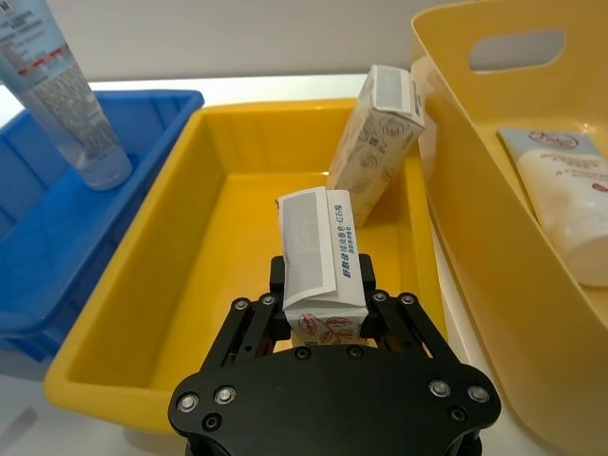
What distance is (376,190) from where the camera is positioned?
0.249 meters

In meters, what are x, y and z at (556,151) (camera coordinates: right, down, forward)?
(0.195, -0.058, 0.287)

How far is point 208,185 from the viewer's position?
0.995 ft

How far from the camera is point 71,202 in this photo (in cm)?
33.8

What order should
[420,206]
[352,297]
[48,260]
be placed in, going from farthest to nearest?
[48,260]
[420,206]
[352,297]

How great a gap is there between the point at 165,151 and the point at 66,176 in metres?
0.159

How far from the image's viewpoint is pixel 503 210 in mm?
152

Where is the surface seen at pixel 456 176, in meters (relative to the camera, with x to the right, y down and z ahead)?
(0.080, -0.027, 0.197)

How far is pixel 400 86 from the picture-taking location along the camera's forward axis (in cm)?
22.8

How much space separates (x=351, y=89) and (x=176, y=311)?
1.030 ft

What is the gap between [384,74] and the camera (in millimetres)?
239

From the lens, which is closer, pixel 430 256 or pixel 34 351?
pixel 430 256

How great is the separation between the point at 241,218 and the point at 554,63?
28.2cm

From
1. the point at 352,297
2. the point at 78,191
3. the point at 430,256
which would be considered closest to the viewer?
the point at 352,297

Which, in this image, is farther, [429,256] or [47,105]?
[47,105]

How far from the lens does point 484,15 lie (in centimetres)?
26.2

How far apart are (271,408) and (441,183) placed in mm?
170

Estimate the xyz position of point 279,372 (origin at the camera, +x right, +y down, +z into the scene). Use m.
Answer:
(-0.008, 0.044, 0.112)

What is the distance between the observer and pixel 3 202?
1.031 feet

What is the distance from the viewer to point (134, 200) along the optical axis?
24.4 centimetres

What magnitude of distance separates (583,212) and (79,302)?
298 mm

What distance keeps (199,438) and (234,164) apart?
26.0cm

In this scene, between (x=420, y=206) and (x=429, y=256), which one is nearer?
(x=429, y=256)
